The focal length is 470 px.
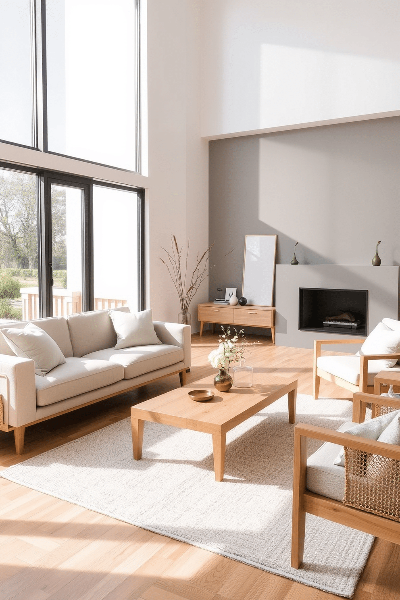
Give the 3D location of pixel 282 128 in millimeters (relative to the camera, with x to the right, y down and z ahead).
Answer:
(1273, -2654, 7316)

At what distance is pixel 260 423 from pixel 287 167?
4.89 m

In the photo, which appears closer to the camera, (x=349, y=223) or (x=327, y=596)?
(x=327, y=596)

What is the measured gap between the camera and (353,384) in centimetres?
392

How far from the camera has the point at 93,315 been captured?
4695 millimetres

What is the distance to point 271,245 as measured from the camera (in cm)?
768

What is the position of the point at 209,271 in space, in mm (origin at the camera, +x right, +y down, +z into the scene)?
(168, -496, 8383)

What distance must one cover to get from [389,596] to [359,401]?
1.06 meters

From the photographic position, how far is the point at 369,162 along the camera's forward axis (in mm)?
6828

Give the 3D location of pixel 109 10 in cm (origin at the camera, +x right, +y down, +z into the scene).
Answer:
(-122, -389, 636)

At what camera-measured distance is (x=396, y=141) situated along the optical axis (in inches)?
261

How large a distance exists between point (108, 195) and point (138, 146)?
100 cm

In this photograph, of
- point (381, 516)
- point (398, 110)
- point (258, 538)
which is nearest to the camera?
point (381, 516)

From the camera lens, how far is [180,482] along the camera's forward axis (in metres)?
2.82

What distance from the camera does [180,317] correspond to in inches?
300

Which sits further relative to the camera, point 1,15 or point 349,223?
point 349,223

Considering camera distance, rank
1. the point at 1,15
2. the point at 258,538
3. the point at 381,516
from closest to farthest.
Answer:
1. the point at 381,516
2. the point at 258,538
3. the point at 1,15

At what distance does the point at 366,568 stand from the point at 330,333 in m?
4.87

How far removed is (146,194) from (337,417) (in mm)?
4339

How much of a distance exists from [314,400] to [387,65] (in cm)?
476

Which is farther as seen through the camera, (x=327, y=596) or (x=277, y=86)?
(x=277, y=86)

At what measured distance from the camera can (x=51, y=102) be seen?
17.6 feet

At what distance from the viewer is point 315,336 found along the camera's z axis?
688 centimetres
